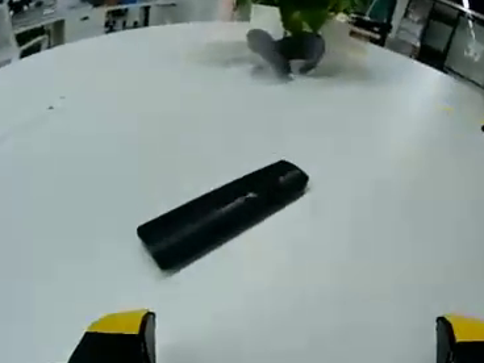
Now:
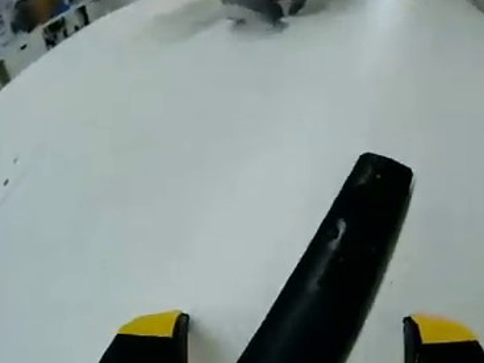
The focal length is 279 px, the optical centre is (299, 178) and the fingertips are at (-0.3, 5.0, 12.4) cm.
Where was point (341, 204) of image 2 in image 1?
[253, 183]
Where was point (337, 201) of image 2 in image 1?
[247, 178]
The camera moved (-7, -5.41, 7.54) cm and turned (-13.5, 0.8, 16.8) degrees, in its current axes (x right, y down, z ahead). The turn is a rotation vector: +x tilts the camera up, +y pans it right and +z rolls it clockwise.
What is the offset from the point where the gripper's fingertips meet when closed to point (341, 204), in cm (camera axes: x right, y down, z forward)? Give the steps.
In image 1: (253, 183)
Lens distortion: small
With the camera's turn undone = (253, 183) rotated by (13.5, -0.8, -16.8) degrees = (242, 131)
Disparity in x = 242 − 341 = -99 px
Pixels from centre = 242 − 299 = -57 px
Depth = (focal length × move right − pixels from centre × move ahead) ÷ disparity = (279 × (-7) − (-57) × 7.54) ÷ (-99) = (-1953 − (-429.78)) ÷ (-99) = -1523.22 ÷ (-99) = 15.4 cm
Right of the camera = (x − centre x) × depth ÷ focal length = (341 − 299) × 15.4 ÷ 279 = 2.3 cm
Down from the camera = (y − centre y) × depth ÷ focal length = (204 − 178) × 15.4 ÷ 279 = 1.4 cm
From the fingertips = (right, down, depth) − fingertips = (2.3, 1.4, 15.4) − (-0.3, 5.0, 12.4) = (2.6, -3.6, 3.0) cm
Between the fingers? no
